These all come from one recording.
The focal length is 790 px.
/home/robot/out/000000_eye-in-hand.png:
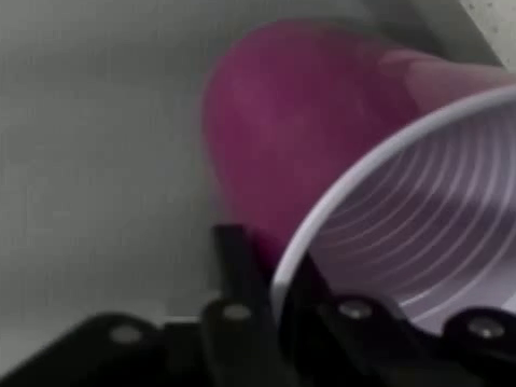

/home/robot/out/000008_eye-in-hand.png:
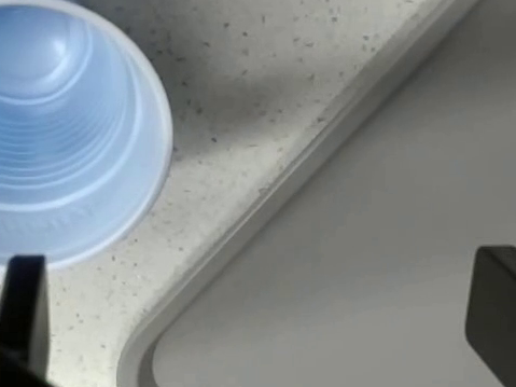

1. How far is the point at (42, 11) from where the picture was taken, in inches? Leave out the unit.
12.8
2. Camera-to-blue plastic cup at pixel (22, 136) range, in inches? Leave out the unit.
12.4
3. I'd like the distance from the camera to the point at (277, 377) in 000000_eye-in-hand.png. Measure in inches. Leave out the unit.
4.1
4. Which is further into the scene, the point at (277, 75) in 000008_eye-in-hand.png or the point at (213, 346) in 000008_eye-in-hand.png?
point at (213, 346) in 000008_eye-in-hand.png
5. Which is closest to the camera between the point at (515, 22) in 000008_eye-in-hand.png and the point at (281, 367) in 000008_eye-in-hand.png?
point at (515, 22) in 000008_eye-in-hand.png
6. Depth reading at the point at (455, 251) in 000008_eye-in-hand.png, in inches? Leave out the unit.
17.1
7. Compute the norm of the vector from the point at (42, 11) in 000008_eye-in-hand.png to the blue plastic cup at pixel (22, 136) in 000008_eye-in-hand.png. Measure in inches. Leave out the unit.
2.2
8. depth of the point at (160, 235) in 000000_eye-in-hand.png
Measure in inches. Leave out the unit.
11.1
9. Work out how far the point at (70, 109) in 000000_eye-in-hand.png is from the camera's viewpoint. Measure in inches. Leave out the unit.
10.0
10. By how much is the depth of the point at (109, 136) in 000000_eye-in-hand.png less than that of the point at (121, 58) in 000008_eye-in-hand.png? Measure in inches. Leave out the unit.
1.9
